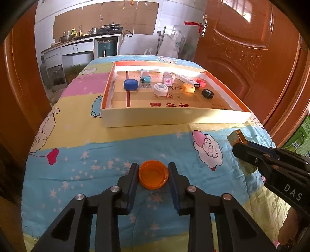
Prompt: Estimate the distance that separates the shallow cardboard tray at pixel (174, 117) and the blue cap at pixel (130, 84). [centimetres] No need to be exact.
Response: roughly 11 cm

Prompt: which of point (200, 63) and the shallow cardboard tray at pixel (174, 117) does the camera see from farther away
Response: Farther: point (200, 63)

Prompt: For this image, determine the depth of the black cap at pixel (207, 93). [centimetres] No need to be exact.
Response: Close to 25 cm.

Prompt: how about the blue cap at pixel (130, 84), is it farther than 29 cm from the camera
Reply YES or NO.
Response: NO

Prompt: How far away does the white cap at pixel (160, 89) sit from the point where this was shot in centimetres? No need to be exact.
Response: 22 cm from the camera.

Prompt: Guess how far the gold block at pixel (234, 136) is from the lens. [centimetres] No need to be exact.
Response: The camera is 13 cm from the gold block at pixel (234, 136).

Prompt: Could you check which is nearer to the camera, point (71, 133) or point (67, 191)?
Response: Point (67, 191) is the nearer one.

